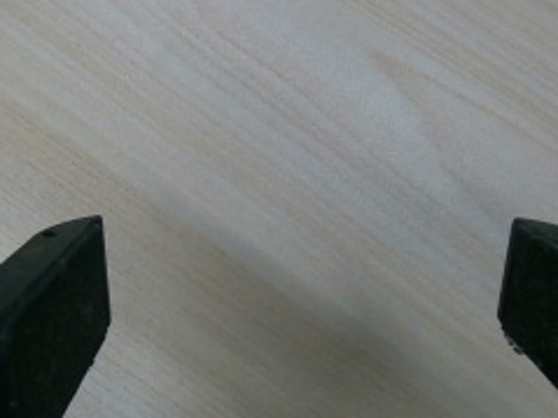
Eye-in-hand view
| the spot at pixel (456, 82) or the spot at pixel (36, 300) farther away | the spot at pixel (456, 82) |
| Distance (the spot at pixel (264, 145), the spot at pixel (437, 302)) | 62 mm |
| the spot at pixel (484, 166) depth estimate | 141 mm |
